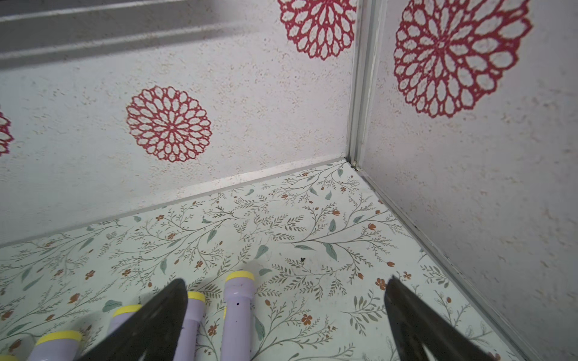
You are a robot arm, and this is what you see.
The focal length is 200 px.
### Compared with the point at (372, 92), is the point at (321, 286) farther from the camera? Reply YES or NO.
NO.

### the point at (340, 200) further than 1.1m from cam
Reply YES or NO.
NO.

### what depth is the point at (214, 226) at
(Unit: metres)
The camera is separated from the point at (214, 226) by 0.442m.

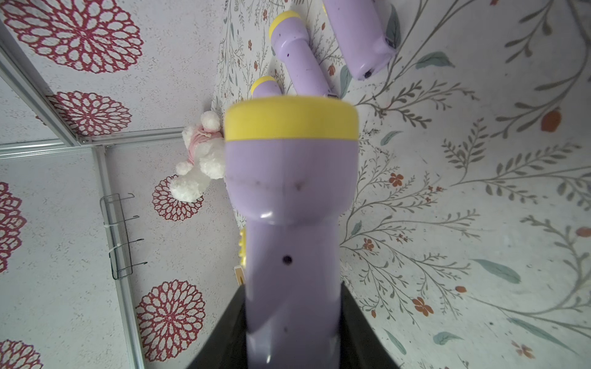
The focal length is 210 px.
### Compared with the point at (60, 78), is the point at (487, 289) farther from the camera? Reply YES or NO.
NO.

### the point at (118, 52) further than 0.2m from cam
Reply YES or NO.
YES.

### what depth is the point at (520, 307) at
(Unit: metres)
The camera is separated from the point at (520, 307) by 0.146m.

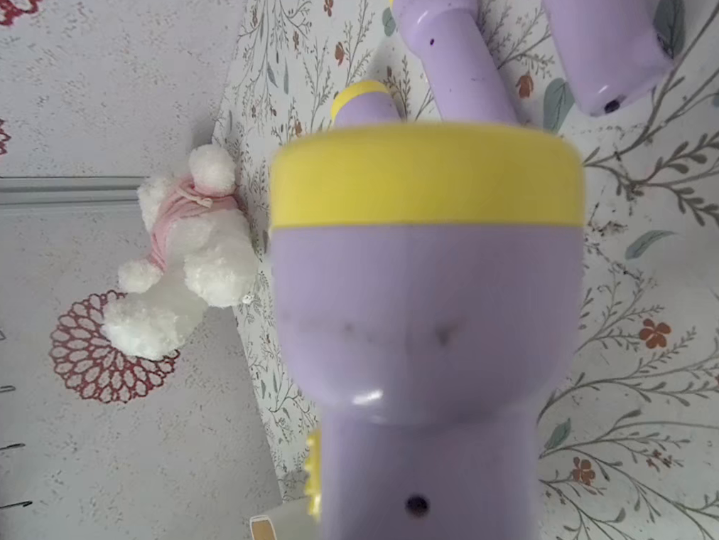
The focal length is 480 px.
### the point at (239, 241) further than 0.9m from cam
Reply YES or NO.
NO.

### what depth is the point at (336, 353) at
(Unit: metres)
The camera is separated from the point at (336, 353) by 0.065m.

